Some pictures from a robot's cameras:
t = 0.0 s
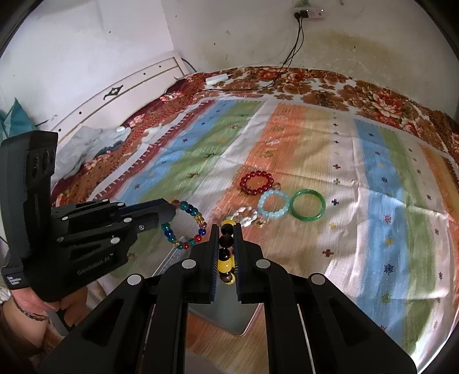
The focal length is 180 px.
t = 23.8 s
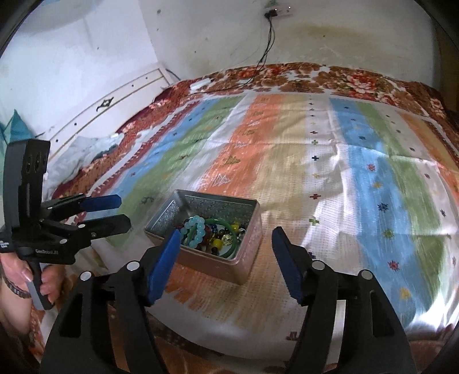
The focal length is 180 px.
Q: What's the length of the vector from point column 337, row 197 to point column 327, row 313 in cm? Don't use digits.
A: Twenty-seven centimetres.
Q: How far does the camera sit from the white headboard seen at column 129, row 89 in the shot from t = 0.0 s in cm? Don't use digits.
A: Eighty-two centimetres.
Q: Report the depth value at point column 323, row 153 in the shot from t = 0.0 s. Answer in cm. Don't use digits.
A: Forty-one centimetres.
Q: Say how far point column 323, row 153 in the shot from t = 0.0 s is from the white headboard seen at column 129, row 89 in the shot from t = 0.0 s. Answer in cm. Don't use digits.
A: One hundred six centimetres.
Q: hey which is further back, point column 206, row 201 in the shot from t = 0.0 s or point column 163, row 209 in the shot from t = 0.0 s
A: Point column 206, row 201 in the shot from t = 0.0 s.
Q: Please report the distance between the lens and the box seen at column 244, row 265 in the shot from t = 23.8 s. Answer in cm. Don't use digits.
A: Nineteen centimetres.
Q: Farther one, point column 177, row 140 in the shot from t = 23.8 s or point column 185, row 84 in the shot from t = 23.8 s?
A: Point column 185, row 84 in the shot from t = 23.8 s.
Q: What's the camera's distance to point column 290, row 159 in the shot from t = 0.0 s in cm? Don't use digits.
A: Forty-two centimetres.
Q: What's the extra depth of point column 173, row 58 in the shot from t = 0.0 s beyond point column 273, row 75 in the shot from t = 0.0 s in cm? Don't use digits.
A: Seventeen centimetres.
